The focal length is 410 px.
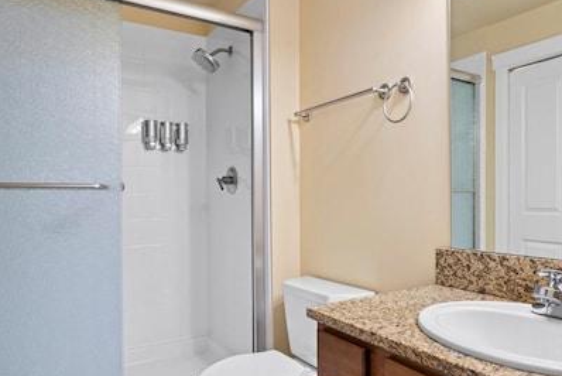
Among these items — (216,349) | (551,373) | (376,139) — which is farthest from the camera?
(216,349)

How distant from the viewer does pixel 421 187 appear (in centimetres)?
146

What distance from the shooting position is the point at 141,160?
264 centimetres

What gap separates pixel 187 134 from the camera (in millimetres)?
2773

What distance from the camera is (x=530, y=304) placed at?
3.45 feet

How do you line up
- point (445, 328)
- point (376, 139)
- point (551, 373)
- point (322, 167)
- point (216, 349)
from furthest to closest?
point (216, 349)
point (322, 167)
point (376, 139)
point (445, 328)
point (551, 373)

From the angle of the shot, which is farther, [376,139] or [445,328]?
[376,139]

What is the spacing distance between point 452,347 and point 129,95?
2.40 metres

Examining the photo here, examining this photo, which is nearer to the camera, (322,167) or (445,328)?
(445,328)

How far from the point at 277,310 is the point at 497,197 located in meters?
1.26

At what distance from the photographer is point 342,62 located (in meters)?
1.84

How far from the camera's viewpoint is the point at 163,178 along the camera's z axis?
2.72 m

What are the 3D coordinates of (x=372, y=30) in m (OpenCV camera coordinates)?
(0.38, -0.65, 1.67)

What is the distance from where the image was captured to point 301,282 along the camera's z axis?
6.25 feet

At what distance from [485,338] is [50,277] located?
1578 mm

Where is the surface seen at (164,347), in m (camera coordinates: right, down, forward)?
(-0.76, 1.05, 2.67)

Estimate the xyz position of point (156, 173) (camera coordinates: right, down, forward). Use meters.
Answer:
(-0.82, -0.10, 2.69)

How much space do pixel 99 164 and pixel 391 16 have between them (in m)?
1.33

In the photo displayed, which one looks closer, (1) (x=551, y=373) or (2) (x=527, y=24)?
(1) (x=551, y=373)

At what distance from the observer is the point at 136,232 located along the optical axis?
2.62 meters

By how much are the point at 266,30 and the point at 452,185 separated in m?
1.27

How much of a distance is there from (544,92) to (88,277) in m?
1.78

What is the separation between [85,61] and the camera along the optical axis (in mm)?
1700
